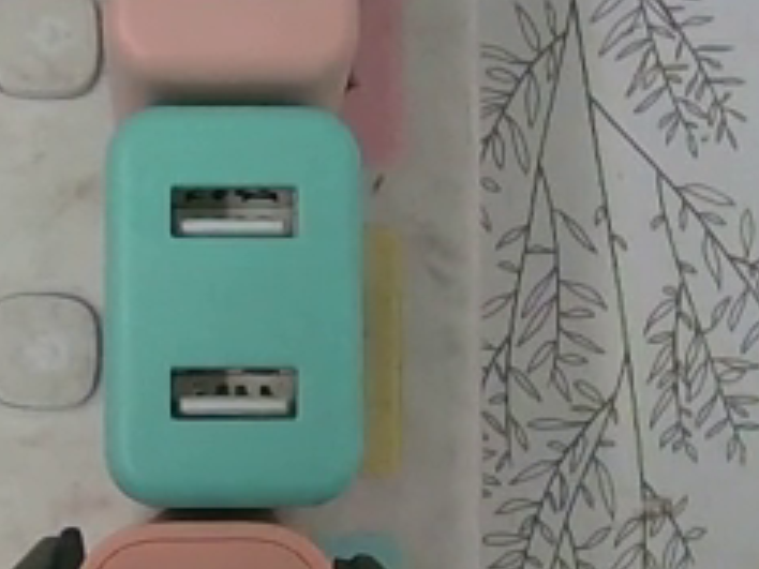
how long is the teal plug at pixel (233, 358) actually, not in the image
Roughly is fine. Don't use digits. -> Four centimetres
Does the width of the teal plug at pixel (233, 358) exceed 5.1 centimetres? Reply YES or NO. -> NO
